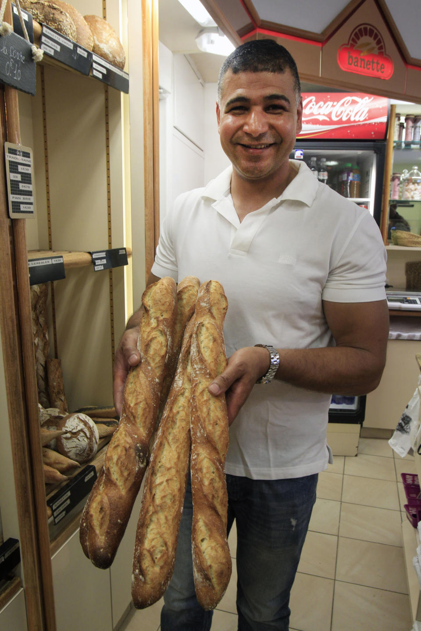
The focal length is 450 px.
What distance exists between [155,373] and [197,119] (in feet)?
12.6

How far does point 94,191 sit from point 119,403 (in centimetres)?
108

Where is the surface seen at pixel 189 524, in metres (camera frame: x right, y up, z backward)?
(-0.06, -0.58, -1.24)

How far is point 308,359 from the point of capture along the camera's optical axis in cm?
109

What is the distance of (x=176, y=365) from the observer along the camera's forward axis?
108 cm

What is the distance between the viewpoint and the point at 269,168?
1105mm

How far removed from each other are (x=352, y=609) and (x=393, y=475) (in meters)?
1.27

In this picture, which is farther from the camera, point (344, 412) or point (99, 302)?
point (344, 412)

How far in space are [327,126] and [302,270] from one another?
8.87ft

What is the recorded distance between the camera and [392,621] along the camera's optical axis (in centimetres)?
193

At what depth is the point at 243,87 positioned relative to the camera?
3.44 ft

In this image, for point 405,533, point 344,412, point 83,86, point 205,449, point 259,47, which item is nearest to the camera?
point 205,449

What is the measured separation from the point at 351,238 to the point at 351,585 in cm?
182

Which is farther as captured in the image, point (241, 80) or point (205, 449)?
point (241, 80)

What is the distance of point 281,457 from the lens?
3.89ft

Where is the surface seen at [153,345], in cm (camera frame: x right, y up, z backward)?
(-13, -7, -99)

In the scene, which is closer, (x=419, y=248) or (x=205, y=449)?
(x=205, y=449)

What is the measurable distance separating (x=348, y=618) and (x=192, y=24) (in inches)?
121

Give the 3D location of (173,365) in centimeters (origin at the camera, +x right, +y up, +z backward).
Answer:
(-9, -12, -107)

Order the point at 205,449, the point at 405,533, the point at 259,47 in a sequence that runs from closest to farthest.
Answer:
the point at 205,449, the point at 259,47, the point at 405,533

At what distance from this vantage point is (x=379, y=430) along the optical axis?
12.1ft

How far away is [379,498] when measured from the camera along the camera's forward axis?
2797mm

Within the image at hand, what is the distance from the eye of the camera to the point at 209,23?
2475mm
